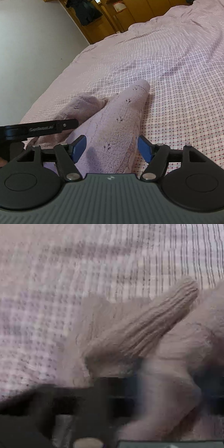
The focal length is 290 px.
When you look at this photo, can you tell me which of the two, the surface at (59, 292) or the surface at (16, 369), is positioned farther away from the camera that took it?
I'd go with the surface at (59, 292).
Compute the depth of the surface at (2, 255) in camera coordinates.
Approximately 0.322 m.
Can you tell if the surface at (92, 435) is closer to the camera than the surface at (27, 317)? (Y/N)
Y
